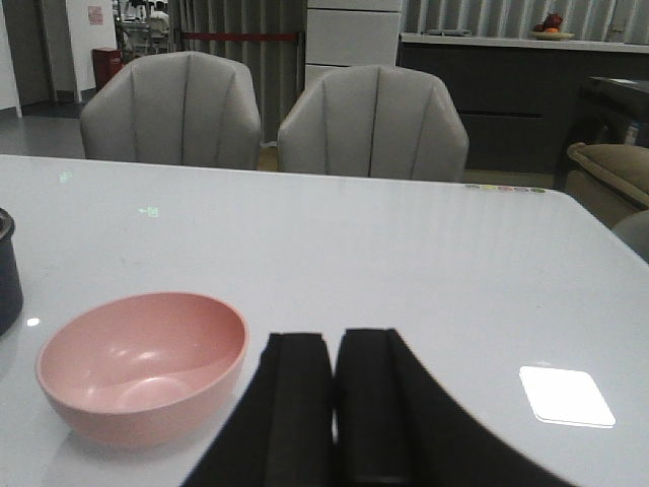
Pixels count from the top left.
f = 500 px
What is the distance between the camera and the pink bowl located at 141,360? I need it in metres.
approximately 0.385 m
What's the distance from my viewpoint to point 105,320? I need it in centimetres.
approximately 37.5 cm
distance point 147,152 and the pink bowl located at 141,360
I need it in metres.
approximately 1.126 m
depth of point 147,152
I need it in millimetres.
approximately 1406 mm
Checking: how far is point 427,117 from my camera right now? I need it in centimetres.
approximately 125.9 cm
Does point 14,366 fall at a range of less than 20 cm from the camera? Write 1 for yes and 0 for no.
0
